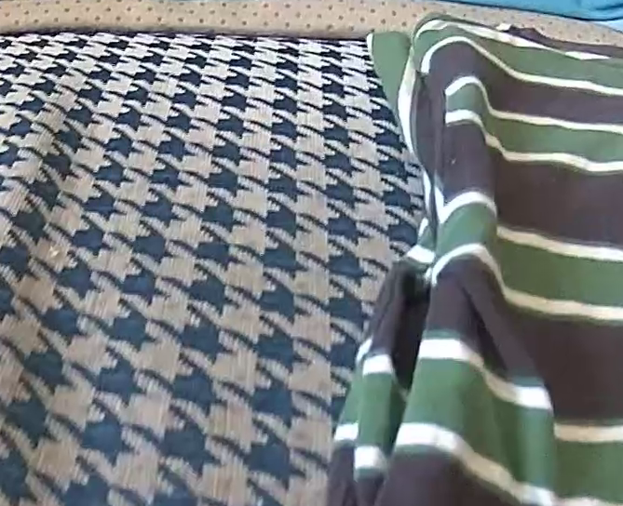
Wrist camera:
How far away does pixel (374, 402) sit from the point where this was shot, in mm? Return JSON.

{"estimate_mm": 196}

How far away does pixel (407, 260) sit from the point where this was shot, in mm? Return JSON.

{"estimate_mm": 246}

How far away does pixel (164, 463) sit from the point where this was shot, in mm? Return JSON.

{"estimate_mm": 186}

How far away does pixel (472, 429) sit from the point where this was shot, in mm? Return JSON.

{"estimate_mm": 179}

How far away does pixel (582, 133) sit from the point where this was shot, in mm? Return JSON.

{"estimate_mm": 299}

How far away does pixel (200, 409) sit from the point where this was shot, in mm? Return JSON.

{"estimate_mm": 202}

